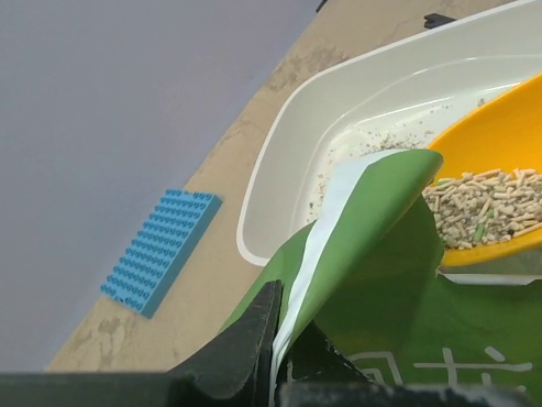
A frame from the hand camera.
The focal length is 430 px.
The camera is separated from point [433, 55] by 46.0 cm.
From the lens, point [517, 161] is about 16.1 cm away.
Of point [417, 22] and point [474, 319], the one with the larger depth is point [417, 22].
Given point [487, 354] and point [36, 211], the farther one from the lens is point [36, 211].
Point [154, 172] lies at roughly 72.8 cm from the camera.
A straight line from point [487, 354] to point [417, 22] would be 58.3 cm long.
